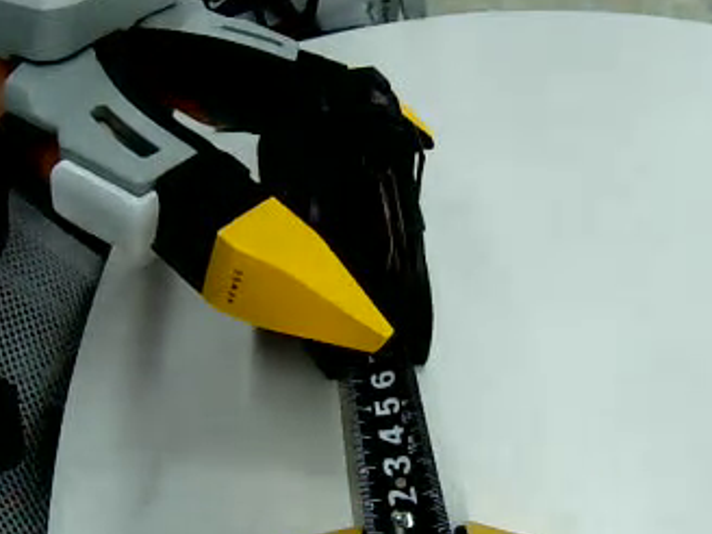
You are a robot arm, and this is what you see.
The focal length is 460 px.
Is the blade at pixel (383,452) more distant from the camera than 20 centimeters? (yes/no)
=> no
If I'm looking through this camera, how far away is the point at (615,450)? Measure in cm.
=> roughly 12 centimeters
Who is nearer to the camera, the point at (18,307) or the point at (643,92)?
=> the point at (18,307)
how far is the blade at pixel (383,452) from the point at (18,307) in real life
Measure in cm.
=> roughly 21 centimeters
